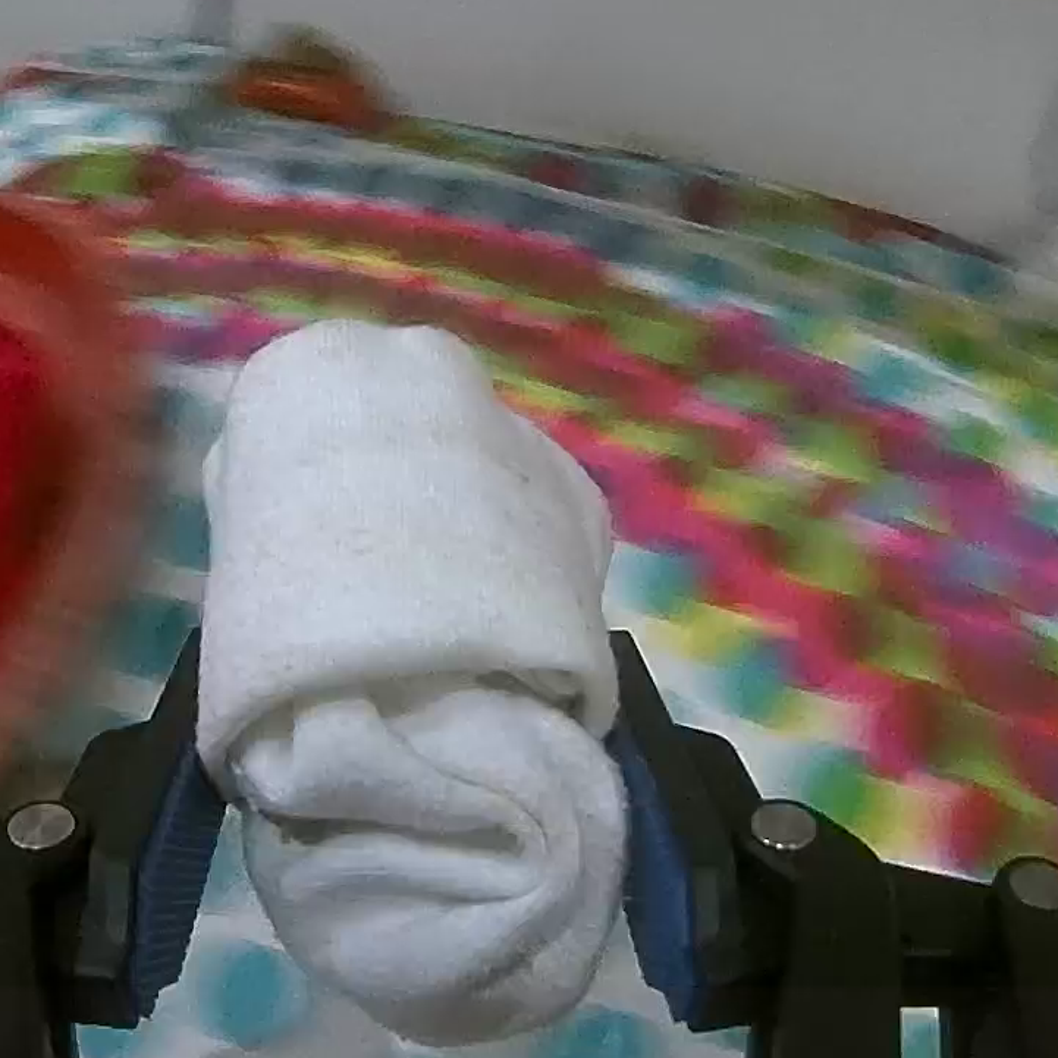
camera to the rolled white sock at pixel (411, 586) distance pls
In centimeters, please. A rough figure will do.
9

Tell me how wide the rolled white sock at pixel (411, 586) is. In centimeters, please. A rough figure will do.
4

